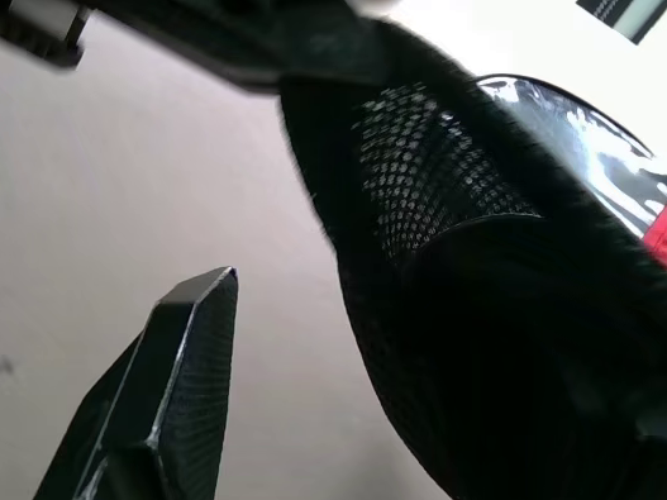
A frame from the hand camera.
Input: closest to cam between the point at column 171, row 396 and the point at column 375, row 28? Use a full sentence.
Output: Of the point at column 171, row 396 and the point at column 375, row 28, the one in front from the camera's view is the point at column 171, row 396.
Input: Depth check: is the point at column 4, row 6 in front of the point at column 156, row 371 from the camera's point of view?
Output: No.
Input: Distance of the point at column 385, row 65 from the lens? Use a full sentence.
Output: The point at column 385, row 65 is at a depth of 107 millimeters.
Input: Quick check: how far is the point at column 171, row 396 from the point at column 385, row 65? Use a full sentence.
Output: The point at column 385, row 65 lies at a distance from the point at column 171, row 396 of about 80 millimeters.
Input: Please report the distance between the lens and the point at column 499, row 112. Use a full sentence.
Output: From the viewpoint of this photo, the point at column 499, row 112 is 98 millimeters away.
Input: Would you say the point at column 391, row 66 sits under 80 millimeters away from the camera?
Output: No.
Input: What distance is there between the point at column 499, row 112 and the point at column 156, row 371? Use a full sentence.
Output: A straight line from the point at column 499, row 112 to the point at column 156, row 371 would be 77 millimeters long.
